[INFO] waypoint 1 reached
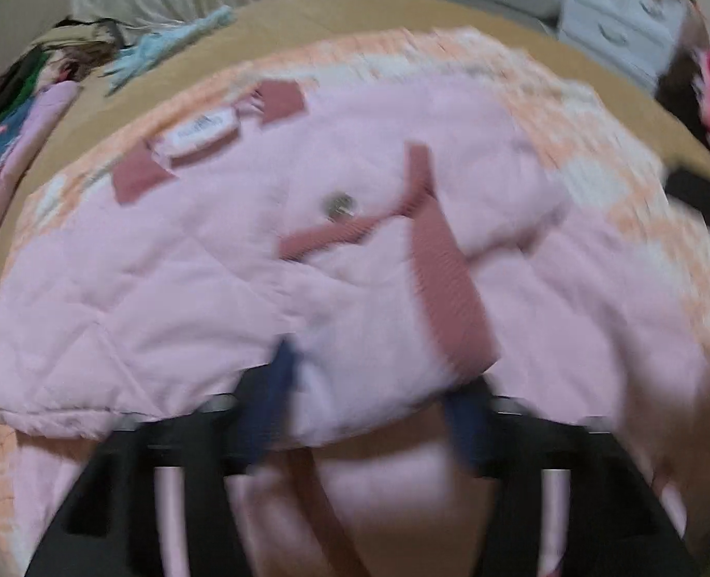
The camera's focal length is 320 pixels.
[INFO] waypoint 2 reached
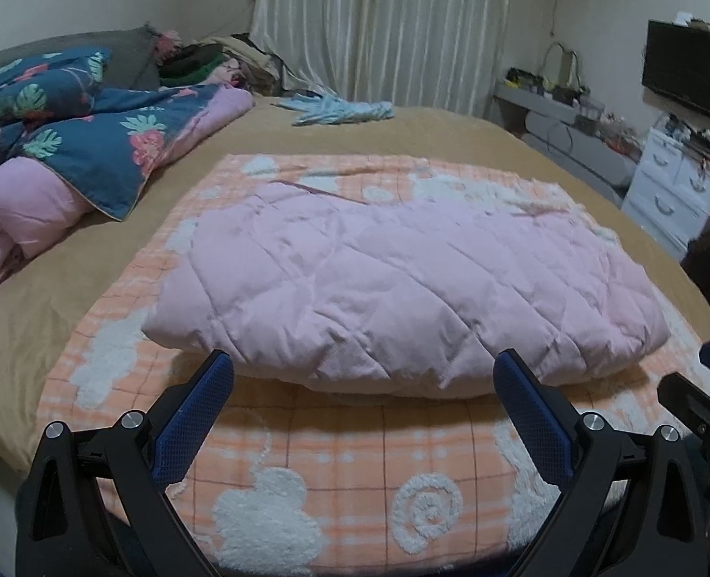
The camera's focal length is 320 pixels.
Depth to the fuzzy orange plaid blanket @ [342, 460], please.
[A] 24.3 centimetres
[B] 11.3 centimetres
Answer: [A] 24.3 centimetres
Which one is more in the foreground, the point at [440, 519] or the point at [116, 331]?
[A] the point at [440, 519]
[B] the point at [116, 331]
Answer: [A] the point at [440, 519]
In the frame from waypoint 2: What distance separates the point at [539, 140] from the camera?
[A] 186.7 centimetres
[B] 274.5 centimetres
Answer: [A] 186.7 centimetres
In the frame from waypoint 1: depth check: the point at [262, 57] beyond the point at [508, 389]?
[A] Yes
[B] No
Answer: [A] Yes
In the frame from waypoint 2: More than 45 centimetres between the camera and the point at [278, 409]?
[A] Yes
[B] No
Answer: [B] No
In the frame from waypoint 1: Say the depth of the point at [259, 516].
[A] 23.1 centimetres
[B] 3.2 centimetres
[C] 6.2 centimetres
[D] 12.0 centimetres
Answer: [D] 12.0 centimetres
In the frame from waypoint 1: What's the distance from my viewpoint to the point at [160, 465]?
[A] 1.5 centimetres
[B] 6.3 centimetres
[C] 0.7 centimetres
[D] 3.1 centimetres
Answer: [B] 6.3 centimetres
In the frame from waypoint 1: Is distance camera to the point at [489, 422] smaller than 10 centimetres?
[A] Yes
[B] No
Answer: [A] Yes
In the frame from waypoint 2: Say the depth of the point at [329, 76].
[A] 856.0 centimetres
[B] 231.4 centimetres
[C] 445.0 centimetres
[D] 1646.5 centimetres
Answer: [B] 231.4 centimetres
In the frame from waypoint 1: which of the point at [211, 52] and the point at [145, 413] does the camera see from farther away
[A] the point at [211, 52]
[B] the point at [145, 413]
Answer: [A] the point at [211, 52]
